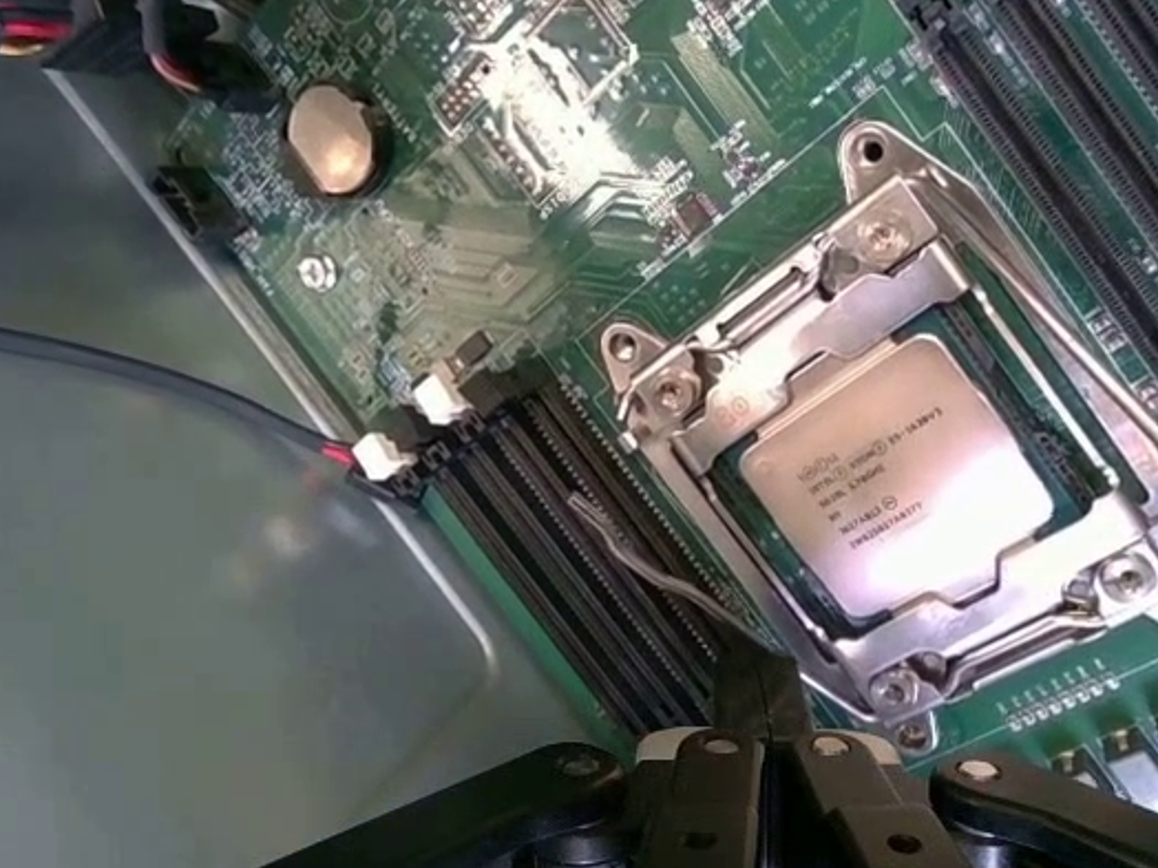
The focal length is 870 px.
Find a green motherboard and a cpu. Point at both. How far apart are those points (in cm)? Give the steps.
Green motherboard: at (538, 246), depth ≈ 16.7 cm
Cpu: at (911, 478), depth ≈ 14.9 cm
Difference across the image ≈ 8.0 cm
Depth difference = 16.7 − 14.9 = 1.8 cm
Total distance = √(difference across the image² + depth difference²) = √(8.0² + 1.8²) = 8.2 cm
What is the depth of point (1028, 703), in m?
0.163
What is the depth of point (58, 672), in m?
0.124
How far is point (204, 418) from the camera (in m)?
0.166
